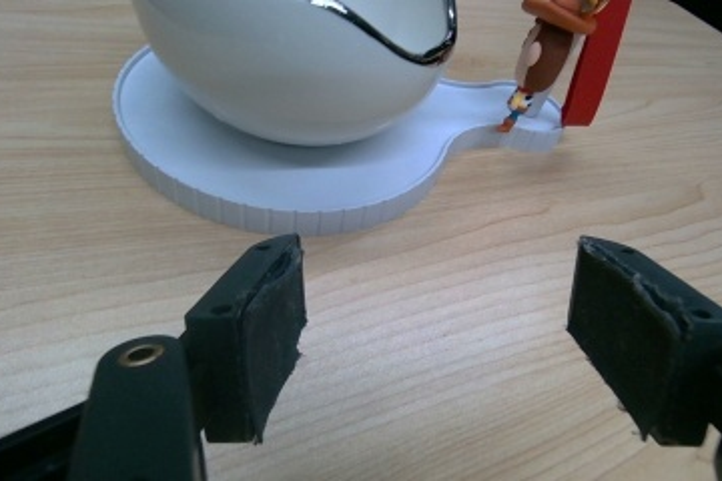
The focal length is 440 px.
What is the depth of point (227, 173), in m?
0.186
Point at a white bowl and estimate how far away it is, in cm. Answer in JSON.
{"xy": [307, 71], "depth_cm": 14.9}
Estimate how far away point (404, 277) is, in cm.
18.9
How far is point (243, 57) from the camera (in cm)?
14.4
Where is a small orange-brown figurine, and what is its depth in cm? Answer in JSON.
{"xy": [546, 61], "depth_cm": 21.8}
